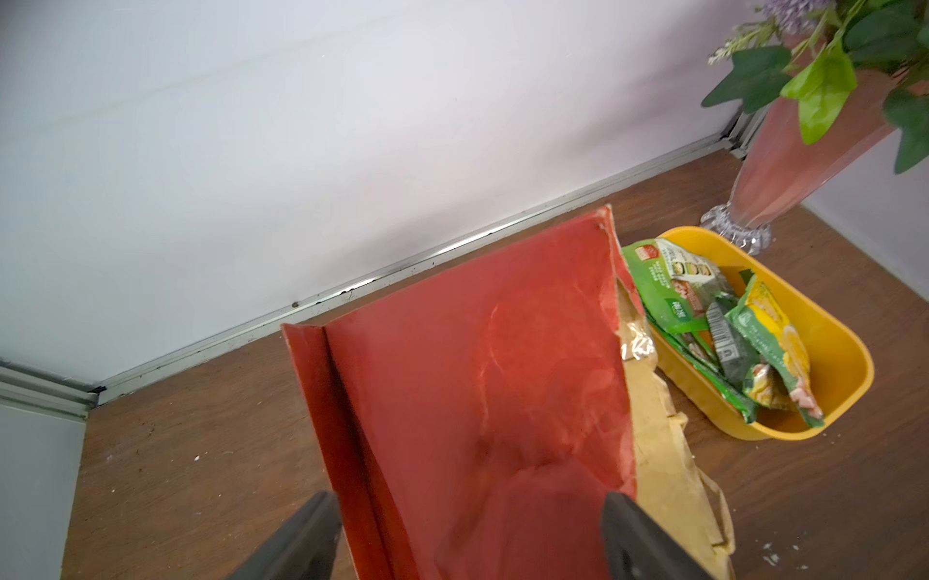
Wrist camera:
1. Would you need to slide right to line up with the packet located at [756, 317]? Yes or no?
Yes.
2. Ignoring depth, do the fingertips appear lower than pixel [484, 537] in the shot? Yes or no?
No.
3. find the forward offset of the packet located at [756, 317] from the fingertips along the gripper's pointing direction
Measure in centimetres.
23.9
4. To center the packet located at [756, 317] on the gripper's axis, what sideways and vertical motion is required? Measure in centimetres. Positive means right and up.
[31.2, -8.2]
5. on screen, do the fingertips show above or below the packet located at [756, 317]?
Below.
